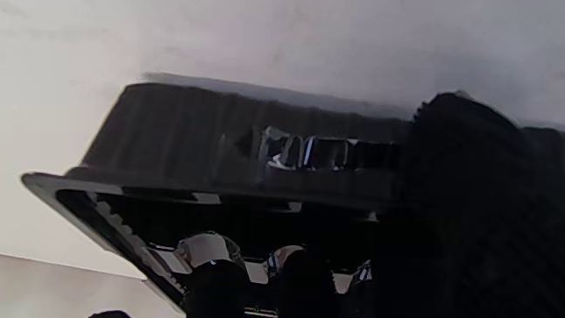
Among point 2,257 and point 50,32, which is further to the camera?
point 2,257

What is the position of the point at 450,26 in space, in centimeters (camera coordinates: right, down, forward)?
(3.6, -2.8, 10.2)

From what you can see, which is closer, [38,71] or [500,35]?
[500,35]

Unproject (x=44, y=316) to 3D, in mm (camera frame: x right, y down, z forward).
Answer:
(-186, 126, 389)

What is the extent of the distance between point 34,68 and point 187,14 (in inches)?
2.24

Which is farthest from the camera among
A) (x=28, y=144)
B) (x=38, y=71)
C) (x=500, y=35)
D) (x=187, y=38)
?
(x=28, y=144)

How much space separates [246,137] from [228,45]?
0.03 m

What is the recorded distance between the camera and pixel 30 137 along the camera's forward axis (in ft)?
0.60

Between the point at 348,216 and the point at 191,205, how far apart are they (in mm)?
35

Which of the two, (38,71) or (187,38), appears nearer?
(187,38)

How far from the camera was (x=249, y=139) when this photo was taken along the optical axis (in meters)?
0.11

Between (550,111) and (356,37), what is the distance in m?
0.06

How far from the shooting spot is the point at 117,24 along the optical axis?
122mm

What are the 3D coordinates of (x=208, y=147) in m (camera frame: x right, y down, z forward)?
(-0.016, -0.002, 0.108)

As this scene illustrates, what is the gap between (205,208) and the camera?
0.11 meters

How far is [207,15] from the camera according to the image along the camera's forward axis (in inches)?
4.49

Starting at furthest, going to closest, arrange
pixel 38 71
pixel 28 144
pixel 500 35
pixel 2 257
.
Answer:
pixel 2 257, pixel 28 144, pixel 38 71, pixel 500 35

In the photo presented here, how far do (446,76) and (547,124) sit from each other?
0.108ft

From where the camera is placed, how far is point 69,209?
0.12 meters

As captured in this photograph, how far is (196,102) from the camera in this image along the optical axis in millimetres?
122

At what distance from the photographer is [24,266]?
0.40m

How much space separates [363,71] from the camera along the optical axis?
11.9cm

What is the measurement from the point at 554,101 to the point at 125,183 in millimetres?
103
